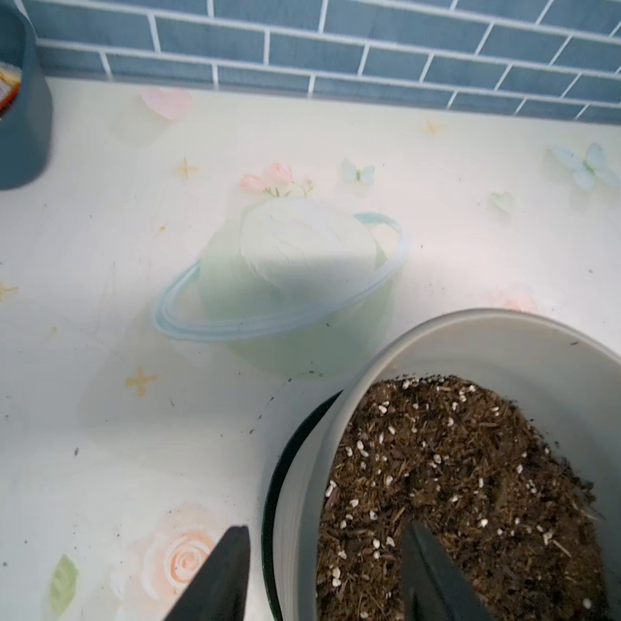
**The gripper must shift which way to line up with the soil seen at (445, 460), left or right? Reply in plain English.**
Horizontally, the soil seen at (445, 460) is offset from the gripper to the right.

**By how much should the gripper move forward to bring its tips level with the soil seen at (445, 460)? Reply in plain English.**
The soil seen at (445, 460) lies ahead of the gripper tips, along the gripper axis, by 9.4 centimeters.

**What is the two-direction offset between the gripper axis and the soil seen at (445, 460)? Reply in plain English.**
To center the soil seen at (445, 460) on the tool axis, the gripper moves 7.3 centimeters to the right and 7.2 centimeters down.

